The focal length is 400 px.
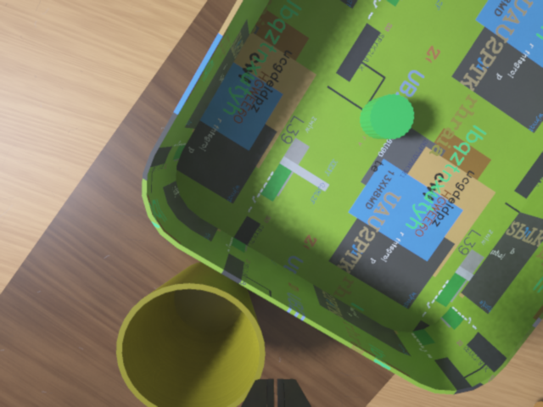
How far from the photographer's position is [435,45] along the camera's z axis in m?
0.26

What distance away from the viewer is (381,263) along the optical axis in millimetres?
285

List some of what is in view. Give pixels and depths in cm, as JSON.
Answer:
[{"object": "cap", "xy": [387, 117], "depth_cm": 24.2}, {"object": "cup", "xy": [192, 342], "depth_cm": 27.6}, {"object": "bin", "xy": [359, 205], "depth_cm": 27.8}]

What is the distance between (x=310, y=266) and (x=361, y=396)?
0.374 ft

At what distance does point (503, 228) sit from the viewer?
28.3 cm

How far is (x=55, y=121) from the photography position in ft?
0.88

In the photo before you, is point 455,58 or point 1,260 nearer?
point 455,58

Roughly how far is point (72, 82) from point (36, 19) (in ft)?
0.15

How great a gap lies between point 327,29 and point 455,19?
84 mm

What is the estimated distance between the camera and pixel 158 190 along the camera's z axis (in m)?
0.23

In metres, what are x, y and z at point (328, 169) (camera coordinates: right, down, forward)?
(0.040, -0.024, 0.273)

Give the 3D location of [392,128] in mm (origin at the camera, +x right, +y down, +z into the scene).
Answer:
(74, -46, 243)

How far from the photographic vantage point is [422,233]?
282 millimetres

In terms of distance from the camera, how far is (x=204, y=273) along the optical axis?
23.8cm

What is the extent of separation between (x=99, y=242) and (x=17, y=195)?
6.5 cm

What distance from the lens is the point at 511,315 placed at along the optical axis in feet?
0.78

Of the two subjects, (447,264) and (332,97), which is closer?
(332,97)
